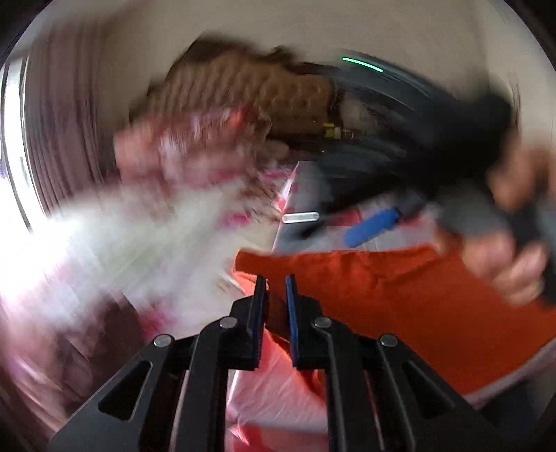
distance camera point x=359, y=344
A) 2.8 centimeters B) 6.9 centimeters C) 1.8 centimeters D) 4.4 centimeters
B) 6.9 centimeters
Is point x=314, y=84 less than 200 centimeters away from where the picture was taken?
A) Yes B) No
A) Yes
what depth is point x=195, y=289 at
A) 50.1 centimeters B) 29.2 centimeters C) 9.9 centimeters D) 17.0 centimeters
A) 50.1 centimeters
